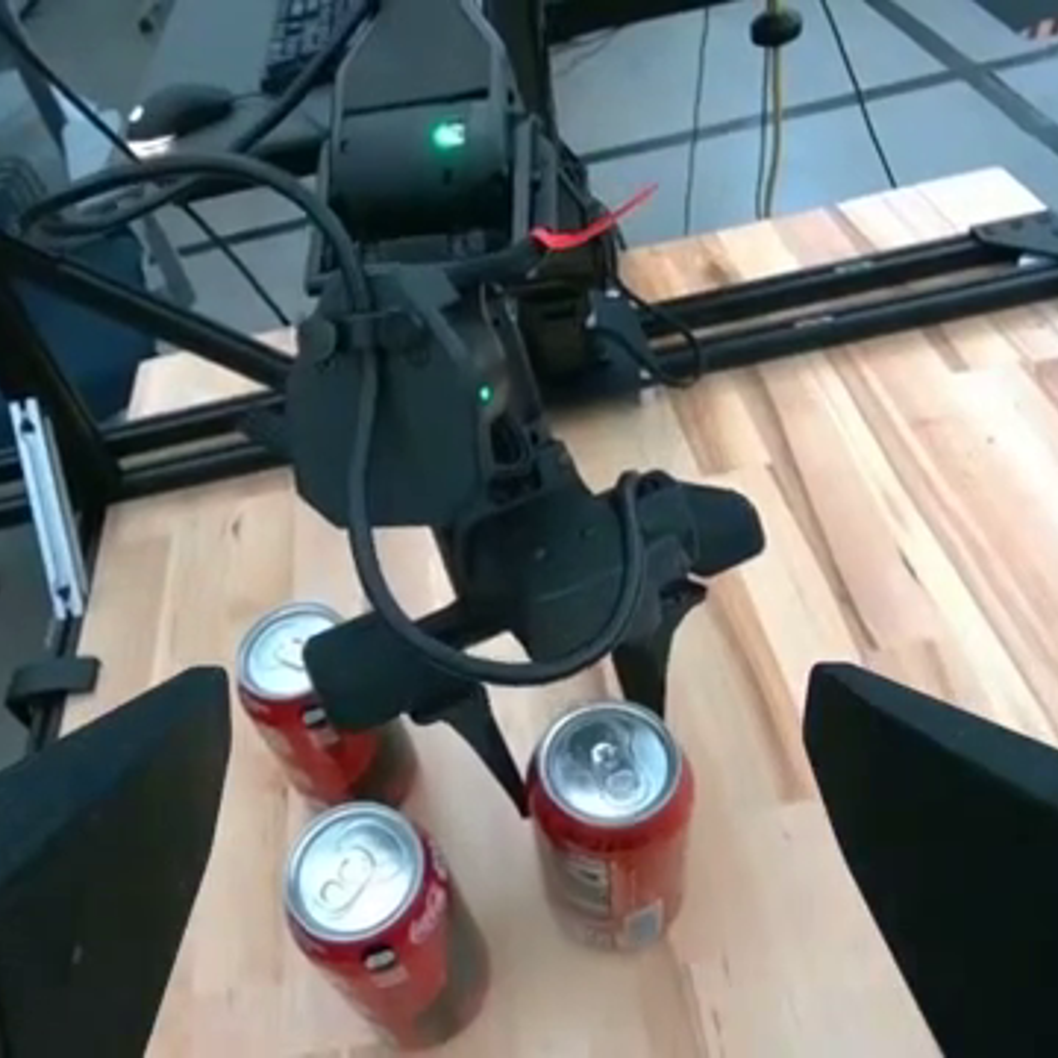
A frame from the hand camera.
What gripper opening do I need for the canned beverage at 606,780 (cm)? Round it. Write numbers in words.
five centimetres

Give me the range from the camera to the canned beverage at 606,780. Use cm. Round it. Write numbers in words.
thirty-two centimetres

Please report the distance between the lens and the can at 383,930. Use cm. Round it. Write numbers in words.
thirty-four centimetres

